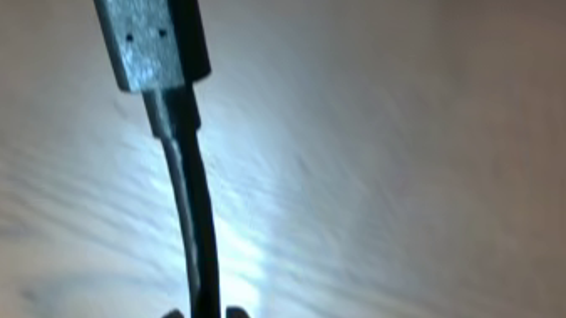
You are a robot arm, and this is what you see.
Estimate depth: point (275,37).
1) 5.8 centimetres
2) 19.6 centimetres
3) 10.7 centimetres
4) 3.1 centimetres
2
dist point (7,261) to point (231,276)?
1) 11.6 centimetres
2) 6.1 centimetres
1
I need to know which of point (161,99) and point (231,276) is farther from the camera.
1) point (231,276)
2) point (161,99)
1
Say the depth of point (268,146).
1) 21.3 centimetres
2) 44.0 centimetres
1
Taking 12 centimetres as the threshold, is point (535,179) beyond it from the camera?
1) No
2) Yes
2
